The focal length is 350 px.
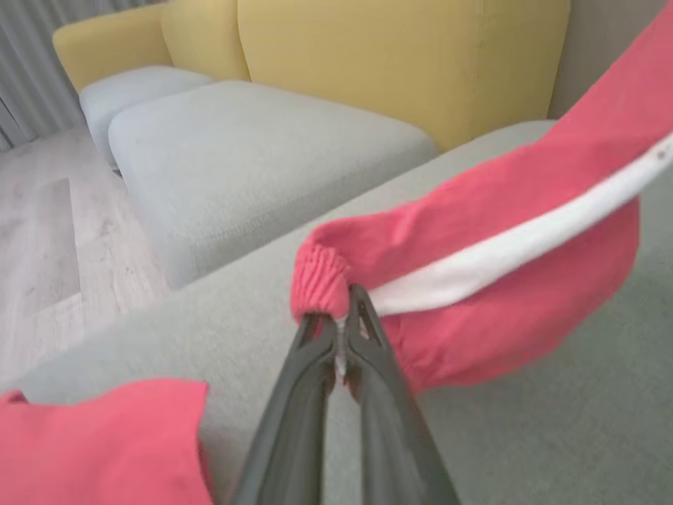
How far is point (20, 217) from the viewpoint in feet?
5.007

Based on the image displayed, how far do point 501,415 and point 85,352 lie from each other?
36.2 cm

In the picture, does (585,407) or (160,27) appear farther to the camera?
(160,27)

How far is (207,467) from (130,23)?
2.707 m

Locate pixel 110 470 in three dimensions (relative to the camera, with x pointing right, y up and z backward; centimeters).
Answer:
(-11.4, -11.0, -16.5)

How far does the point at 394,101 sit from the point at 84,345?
2.507ft

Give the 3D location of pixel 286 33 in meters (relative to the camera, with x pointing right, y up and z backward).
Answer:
(-0.157, 0.691, -1.104)

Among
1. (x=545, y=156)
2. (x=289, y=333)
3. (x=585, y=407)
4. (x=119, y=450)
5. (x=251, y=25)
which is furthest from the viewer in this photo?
(x=251, y=25)

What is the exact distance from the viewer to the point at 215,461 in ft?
0.678

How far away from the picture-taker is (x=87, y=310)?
0.954m

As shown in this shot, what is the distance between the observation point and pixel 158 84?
5.236 feet

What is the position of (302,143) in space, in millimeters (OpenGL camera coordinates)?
(-65, 214, -683)

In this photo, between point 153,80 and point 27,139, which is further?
point 27,139

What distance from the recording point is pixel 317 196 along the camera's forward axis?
587 mm

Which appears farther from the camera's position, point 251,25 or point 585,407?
point 251,25

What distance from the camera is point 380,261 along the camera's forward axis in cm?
12.6

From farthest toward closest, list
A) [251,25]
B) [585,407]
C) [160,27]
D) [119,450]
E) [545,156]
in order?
[160,27], [251,25], [585,407], [119,450], [545,156]

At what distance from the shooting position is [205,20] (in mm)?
1537

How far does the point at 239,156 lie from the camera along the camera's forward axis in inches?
26.30

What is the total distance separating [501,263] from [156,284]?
3.443ft

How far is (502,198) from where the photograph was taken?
0.135 meters

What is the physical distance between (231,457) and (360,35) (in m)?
0.904

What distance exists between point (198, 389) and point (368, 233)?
0.451 ft
